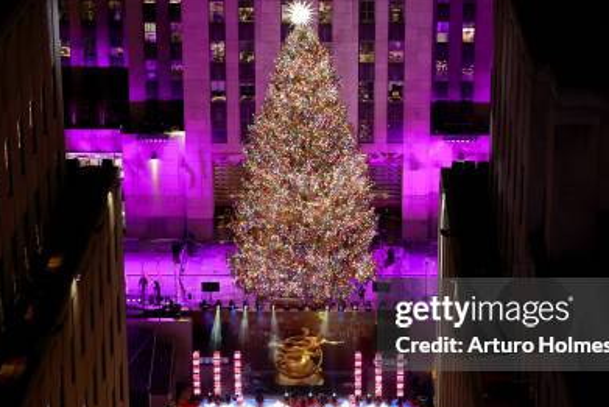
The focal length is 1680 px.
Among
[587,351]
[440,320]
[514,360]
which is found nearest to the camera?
[587,351]

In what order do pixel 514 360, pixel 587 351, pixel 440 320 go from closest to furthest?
1. pixel 587 351
2. pixel 514 360
3. pixel 440 320

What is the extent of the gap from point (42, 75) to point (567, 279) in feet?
68.0

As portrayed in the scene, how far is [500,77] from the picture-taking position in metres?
66.2

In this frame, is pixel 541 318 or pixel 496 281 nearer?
pixel 541 318

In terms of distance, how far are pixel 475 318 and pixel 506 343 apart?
3644mm

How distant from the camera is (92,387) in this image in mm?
61384

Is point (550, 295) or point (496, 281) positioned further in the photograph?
point (496, 281)

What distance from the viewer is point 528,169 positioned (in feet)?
176

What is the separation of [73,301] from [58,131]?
348 inches

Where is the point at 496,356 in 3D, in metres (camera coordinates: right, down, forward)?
(6.46, 5.14, 56.76)

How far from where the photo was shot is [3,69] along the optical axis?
5290cm

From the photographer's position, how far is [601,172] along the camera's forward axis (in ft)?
167

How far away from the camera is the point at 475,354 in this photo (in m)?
57.8

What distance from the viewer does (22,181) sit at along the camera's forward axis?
56217mm

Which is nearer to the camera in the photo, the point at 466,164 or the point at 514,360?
the point at 514,360

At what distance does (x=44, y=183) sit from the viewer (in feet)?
198

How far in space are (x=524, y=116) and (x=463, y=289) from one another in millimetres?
8115

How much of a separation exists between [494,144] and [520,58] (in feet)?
37.3

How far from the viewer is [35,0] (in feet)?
187

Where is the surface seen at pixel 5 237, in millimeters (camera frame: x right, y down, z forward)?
(-9435, 1081, 53045)

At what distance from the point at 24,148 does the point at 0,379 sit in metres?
10.5

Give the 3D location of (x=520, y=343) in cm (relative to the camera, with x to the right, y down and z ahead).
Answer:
(697, 451, 5421)
